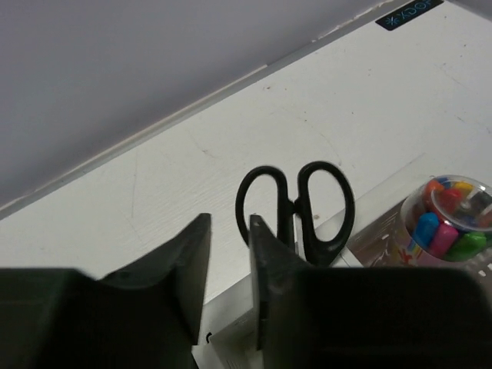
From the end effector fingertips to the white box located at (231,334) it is 7.0 centimeters.
